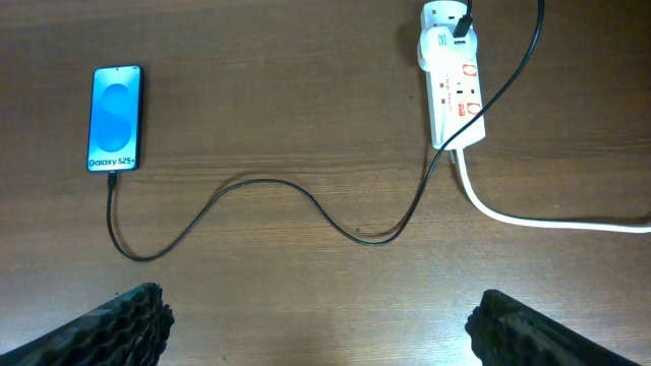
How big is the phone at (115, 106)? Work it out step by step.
True size ≈ 15.9 cm
Endpoints: (112, 170), (117, 66)
Apparent size = √((117 - 112)² + (170 - 66)²) = 104 px
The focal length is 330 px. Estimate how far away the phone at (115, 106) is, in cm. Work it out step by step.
Depth = focal length · true size / apparent size = 330 · 15.9 / 104 = 50.5 cm
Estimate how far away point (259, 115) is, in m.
0.474
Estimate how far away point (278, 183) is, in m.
0.455
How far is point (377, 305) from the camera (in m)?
0.422
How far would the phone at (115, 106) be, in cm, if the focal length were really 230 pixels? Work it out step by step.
Depth = focal length · true size / apparent size = 230 · 15.9 / 104 = 35.2 cm
